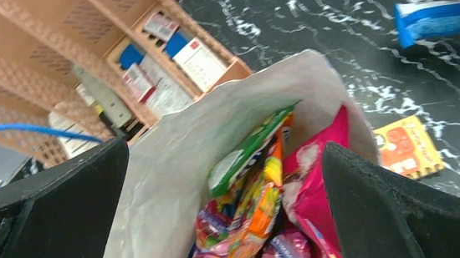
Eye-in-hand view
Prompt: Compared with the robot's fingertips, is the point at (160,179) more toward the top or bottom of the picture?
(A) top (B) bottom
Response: B

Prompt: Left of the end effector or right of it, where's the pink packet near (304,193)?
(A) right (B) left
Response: A

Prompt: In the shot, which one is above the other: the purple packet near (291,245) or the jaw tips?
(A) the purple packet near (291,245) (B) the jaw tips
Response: B

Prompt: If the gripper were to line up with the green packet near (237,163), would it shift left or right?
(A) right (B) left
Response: A

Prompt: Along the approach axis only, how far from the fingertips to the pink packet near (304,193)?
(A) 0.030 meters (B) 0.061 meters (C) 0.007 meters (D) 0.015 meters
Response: A

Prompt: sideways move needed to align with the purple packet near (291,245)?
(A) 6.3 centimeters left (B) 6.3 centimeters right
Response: B

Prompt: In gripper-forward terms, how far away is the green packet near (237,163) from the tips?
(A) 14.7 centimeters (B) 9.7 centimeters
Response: B

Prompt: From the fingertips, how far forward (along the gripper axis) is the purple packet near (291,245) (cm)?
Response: 1.7 centimeters

